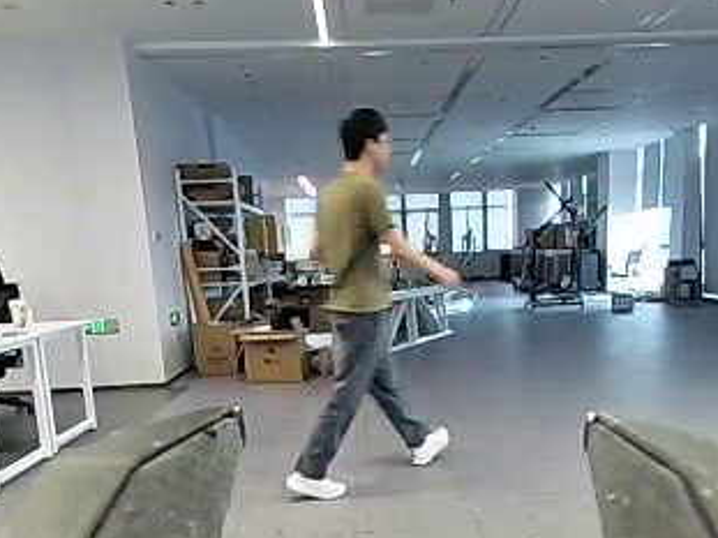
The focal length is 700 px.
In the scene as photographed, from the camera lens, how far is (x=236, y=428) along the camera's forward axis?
0.096 metres

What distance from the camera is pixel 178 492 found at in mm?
78

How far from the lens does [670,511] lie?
66mm

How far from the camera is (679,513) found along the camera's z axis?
64 millimetres

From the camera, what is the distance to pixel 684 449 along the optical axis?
0.070 meters

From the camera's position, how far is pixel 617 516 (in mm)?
79
